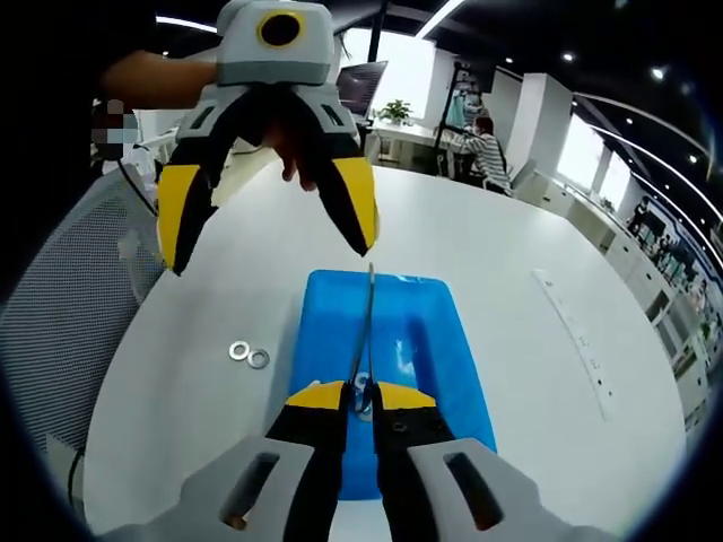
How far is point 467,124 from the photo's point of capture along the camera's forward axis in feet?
4.755

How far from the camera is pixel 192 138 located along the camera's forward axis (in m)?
0.083

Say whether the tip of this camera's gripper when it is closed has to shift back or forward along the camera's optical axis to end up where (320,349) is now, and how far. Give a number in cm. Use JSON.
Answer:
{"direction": "forward", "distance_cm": 7.4}

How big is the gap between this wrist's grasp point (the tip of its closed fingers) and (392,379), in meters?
0.068

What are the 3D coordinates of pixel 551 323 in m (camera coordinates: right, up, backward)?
(0.273, -0.069, -0.262)

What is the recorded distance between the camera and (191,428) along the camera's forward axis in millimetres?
119

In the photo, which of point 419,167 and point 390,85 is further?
point 390,85

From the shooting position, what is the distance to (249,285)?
24.5cm

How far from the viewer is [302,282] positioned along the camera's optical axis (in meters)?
0.261

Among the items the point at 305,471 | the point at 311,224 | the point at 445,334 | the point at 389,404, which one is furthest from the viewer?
the point at 311,224

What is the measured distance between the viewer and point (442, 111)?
3.247 metres

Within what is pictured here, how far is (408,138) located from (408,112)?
1170 millimetres

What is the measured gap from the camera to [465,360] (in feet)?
0.501

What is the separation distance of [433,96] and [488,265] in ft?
13.981

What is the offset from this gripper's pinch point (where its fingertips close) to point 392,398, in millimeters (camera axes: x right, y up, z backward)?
(8, 11, 36)

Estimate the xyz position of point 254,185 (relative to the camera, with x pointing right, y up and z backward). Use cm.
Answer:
(-23.9, 19.9, -46.1)

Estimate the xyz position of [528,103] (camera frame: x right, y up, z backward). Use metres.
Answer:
(2.721, 2.860, -2.430)

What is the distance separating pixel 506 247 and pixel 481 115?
1753mm

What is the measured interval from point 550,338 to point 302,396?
0.318 m

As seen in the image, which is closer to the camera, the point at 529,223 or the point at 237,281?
the point at 237,281

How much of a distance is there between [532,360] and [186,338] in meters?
0.368

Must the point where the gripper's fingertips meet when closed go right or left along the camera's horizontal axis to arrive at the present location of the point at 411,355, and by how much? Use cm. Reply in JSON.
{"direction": "right", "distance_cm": 4.0}

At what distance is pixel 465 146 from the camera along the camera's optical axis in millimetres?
1771

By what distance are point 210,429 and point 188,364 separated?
0.065 meters

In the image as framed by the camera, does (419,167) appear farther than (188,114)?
Yes

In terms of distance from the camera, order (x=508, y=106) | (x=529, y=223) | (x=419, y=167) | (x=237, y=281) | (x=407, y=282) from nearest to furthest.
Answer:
(x=407, y=282), (x=237, y=281), (x=529, y=223), (x=419, y=167), (x=508, y=106)

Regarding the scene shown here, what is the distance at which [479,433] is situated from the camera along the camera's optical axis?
114 mm
